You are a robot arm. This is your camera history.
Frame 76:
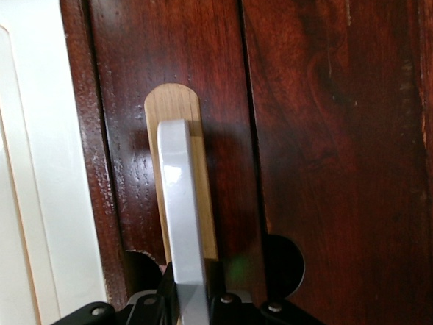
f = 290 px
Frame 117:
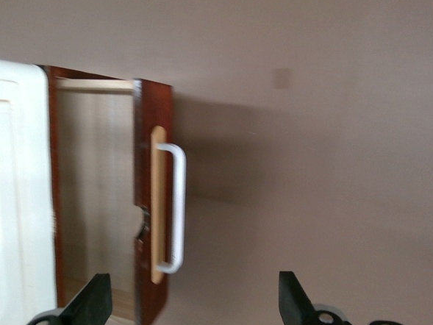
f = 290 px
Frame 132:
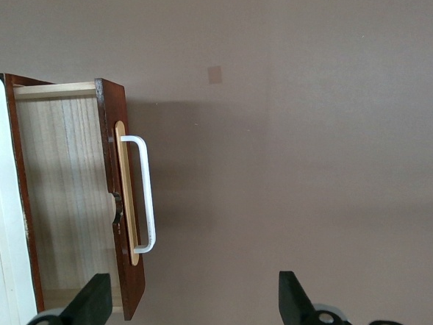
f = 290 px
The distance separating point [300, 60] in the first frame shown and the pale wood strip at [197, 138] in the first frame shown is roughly seven centimetres.
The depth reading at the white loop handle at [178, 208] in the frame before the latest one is thirty-six centimetres.
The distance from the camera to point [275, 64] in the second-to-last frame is forty-two centimetres.
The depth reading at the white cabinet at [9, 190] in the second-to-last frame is twenty-nine centimetres.
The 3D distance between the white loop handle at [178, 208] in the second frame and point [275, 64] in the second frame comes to twenty-five centimetres.
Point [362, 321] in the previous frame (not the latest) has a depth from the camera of forty-five centimetres.
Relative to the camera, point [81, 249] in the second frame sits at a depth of forty-two centimetres.
